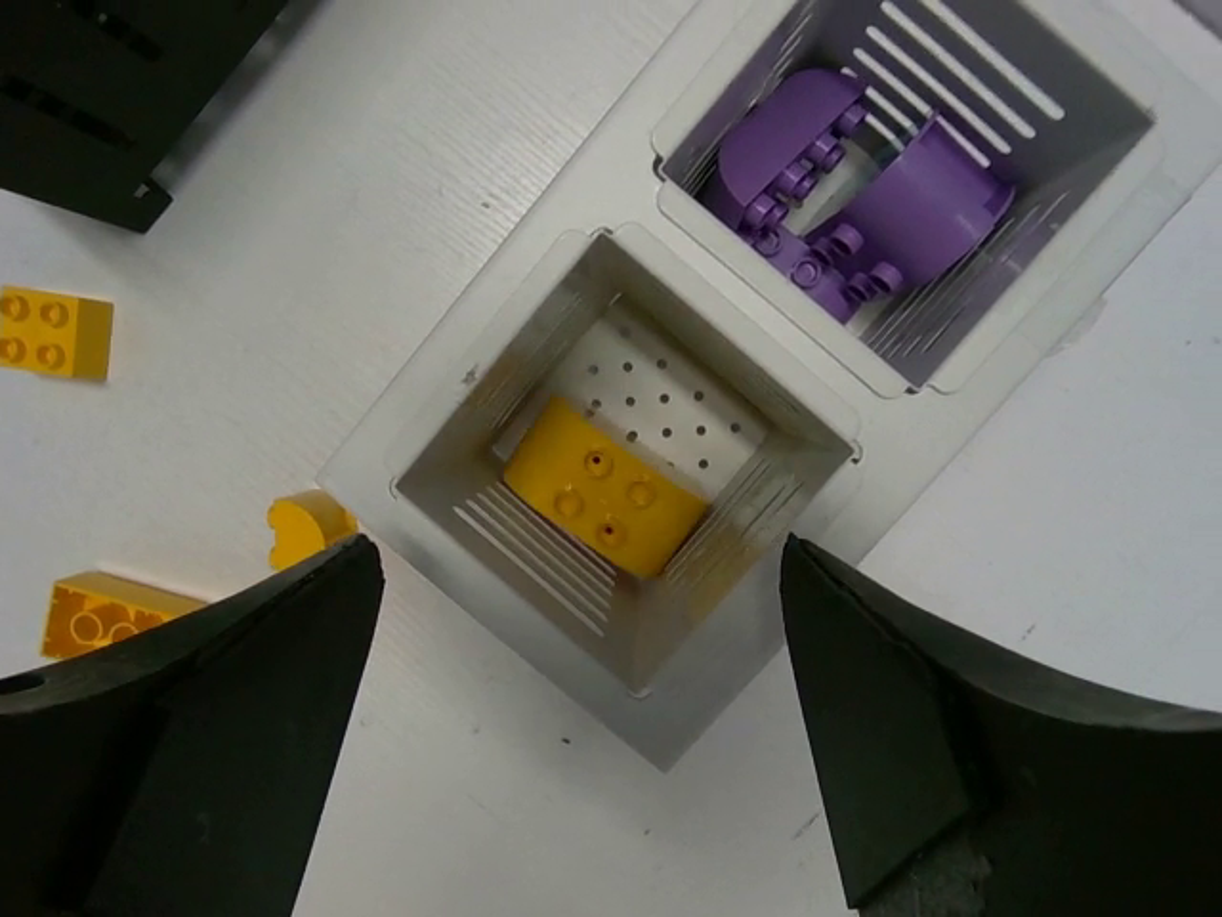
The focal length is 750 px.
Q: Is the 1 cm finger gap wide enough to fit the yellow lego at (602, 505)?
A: no
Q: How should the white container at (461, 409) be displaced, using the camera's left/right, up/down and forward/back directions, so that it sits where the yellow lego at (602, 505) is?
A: right: 3.1 cm, down: 2.5 cm, forward: 6.4 cm
